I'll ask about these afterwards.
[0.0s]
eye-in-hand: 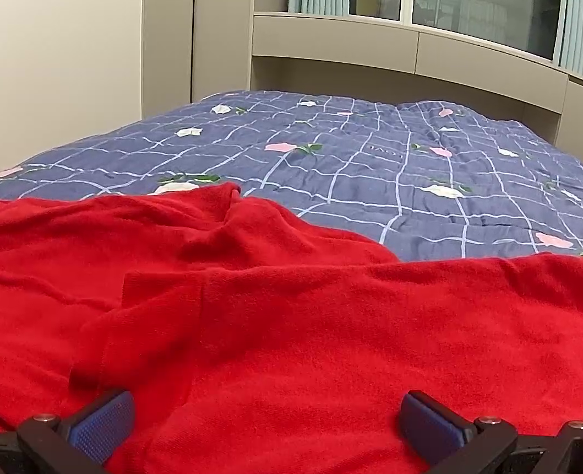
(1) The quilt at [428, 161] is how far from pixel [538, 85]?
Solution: 129.4 centimetres
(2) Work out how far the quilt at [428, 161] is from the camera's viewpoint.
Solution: 57.9 centimetres
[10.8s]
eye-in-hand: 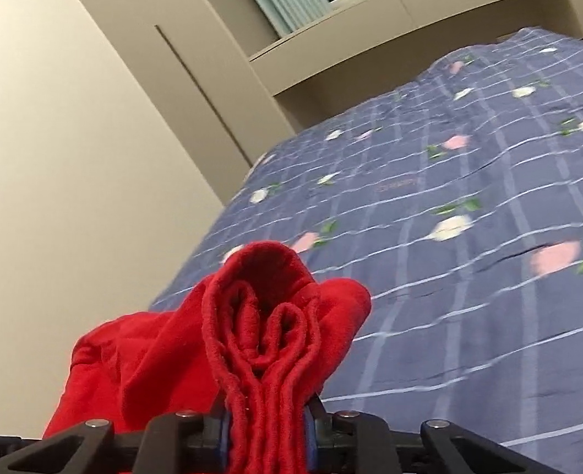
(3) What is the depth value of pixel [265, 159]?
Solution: 120.0 centimetres
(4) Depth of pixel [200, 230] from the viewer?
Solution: 191.1 centimetres
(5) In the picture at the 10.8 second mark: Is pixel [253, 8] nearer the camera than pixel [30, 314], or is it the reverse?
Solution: pixel [30, 314]
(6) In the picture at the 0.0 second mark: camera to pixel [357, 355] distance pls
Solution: 16.3 centimetres
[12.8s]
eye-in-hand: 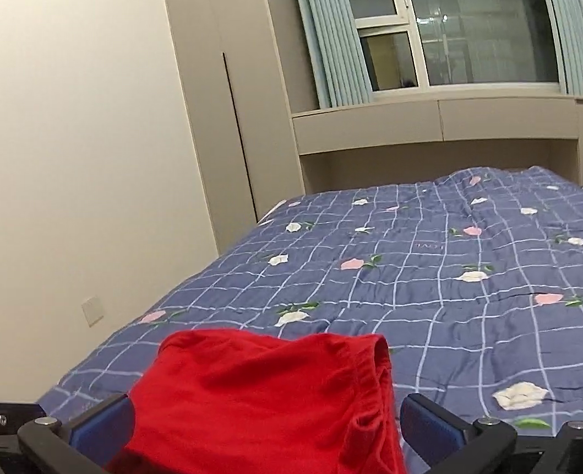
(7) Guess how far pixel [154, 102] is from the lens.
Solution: 181.8 centimetres
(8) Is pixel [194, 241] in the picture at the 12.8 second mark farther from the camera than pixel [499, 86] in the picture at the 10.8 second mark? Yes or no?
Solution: yes
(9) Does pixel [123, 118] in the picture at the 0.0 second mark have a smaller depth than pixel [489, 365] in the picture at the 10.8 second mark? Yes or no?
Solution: no
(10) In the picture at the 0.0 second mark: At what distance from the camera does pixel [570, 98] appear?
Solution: 138.4 centimetres
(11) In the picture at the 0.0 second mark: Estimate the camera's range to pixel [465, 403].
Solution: 14.4 centimetres
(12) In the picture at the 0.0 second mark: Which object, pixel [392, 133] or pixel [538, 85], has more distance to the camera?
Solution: pixel [538, 85]
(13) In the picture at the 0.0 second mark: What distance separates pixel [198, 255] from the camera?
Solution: 21.6 centimetres
